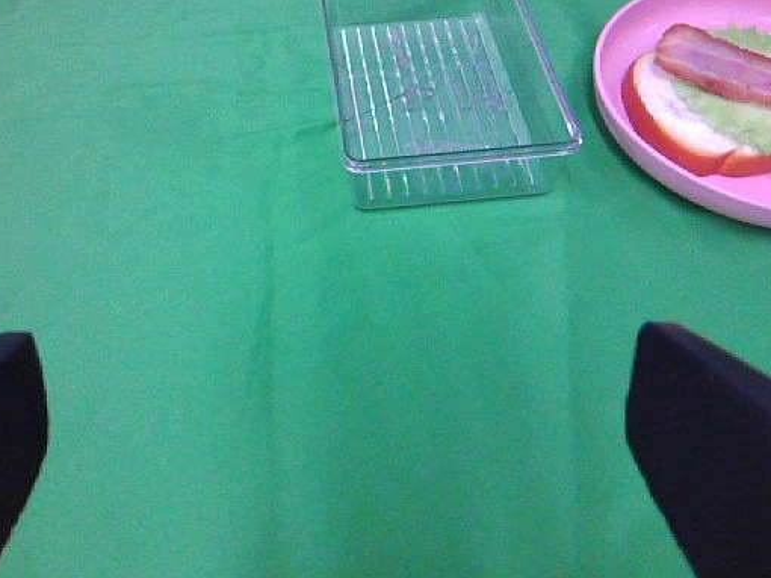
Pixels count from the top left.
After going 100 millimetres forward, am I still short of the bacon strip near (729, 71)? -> yes
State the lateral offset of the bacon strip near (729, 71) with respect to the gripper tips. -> About 25.0 centimetres right.
